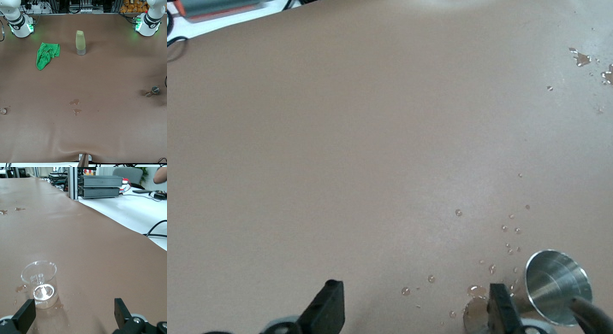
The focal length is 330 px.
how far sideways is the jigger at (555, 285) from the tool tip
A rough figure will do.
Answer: Seen from the wrist camera, the jigger at (555, 285) is offset from the fingertips by 91 mm right.
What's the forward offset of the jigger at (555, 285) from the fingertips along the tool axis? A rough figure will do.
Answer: Looking down the gripper's axis, the fingertips are behind the jigger at (555, 285) by 59 mm.
